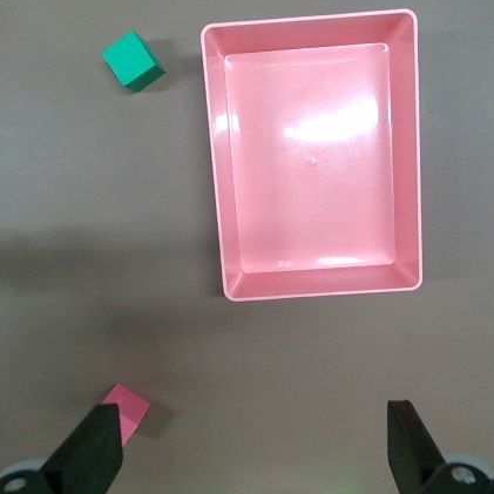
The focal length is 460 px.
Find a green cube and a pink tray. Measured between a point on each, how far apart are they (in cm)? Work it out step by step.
Green cube: pixel (136, 67), depth ≈ 55.8 cm
Pink tray: pixel (311, 96), depth ≈ 60.4 cm
Gap across the image ≈ 22.0 cm
Depth gap = 60.4 − 55.8 = 4.6 cm
Straight-line distance = √(gap across the image² + depth gap²) = √(22.0² + 4.6²) = 22.5 cm
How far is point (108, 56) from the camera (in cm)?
55.6
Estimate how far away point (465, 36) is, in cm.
58.5
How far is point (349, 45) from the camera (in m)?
0.59
